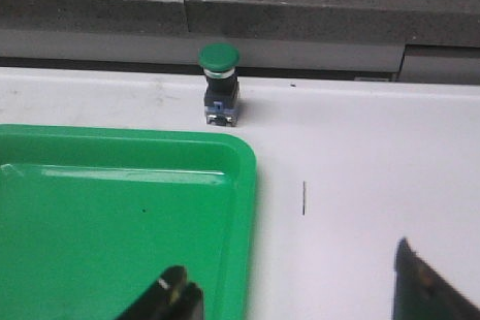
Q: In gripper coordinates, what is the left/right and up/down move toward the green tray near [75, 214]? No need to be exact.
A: 18 cm to the left, 12 cm down.
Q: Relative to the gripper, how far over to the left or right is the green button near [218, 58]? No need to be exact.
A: 7 cm to the left.
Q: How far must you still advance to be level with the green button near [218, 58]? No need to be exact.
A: 37 cm.
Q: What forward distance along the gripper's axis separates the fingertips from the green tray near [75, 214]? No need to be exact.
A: 29 cm.
